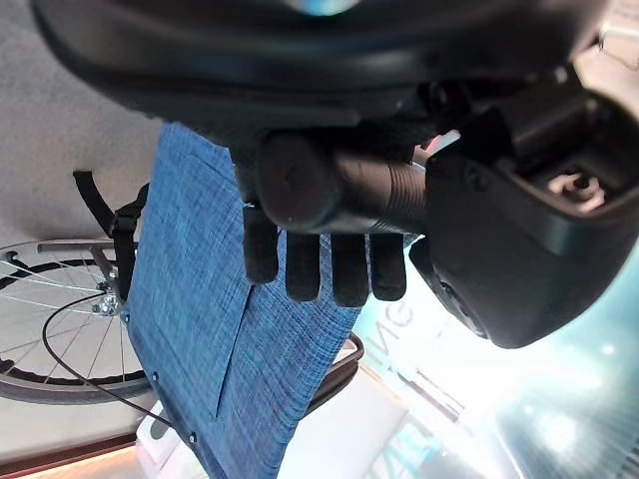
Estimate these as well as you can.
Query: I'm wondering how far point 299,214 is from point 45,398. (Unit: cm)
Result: 58.3 centimetres
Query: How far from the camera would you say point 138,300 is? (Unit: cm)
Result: 52.2 centimetres
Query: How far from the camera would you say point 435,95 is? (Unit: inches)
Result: 2.3 inches
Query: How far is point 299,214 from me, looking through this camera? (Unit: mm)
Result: 76 millimetres
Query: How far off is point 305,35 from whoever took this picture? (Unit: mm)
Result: 47 millimetres
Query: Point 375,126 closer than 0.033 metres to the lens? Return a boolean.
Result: False
